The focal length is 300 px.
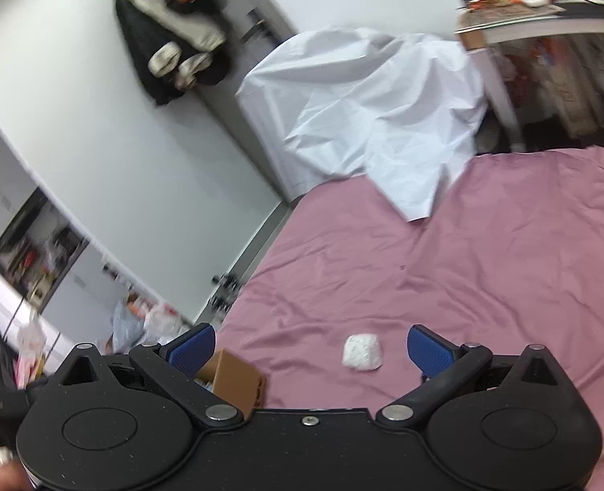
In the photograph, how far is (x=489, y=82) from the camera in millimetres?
420

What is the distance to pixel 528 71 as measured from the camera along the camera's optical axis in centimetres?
47.7

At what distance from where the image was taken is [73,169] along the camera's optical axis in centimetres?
104.7

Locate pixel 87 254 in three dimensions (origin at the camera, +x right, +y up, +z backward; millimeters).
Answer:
(-1764, -61, -2006)

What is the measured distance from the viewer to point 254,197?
174.5 centimetres

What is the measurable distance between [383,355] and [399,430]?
0.313 metres

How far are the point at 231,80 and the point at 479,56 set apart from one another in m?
1.209

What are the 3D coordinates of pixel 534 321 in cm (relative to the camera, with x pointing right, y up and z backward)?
(24.2, -7.8, -23.7)

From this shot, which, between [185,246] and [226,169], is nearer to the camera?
[185,246]

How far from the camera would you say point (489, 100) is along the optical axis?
1.588 ft

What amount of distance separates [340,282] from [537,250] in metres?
0.303

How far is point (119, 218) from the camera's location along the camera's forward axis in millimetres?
1226

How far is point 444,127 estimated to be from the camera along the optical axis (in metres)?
0.560

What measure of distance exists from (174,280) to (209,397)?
4.947ft

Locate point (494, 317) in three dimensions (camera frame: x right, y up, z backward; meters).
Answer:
(0.210, -0.078, -0.273)

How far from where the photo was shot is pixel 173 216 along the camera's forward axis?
141.7cm

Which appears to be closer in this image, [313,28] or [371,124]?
[371,124]

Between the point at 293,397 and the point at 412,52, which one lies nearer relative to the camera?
the point at 293,397

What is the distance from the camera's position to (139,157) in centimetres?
127.3

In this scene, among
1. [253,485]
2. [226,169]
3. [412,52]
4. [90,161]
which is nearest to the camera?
[253,485]

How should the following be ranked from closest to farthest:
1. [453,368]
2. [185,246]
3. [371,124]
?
[453,368]
[371,124]
[185,246]

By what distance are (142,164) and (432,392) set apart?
1534mm

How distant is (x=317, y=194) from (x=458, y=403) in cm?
70.0
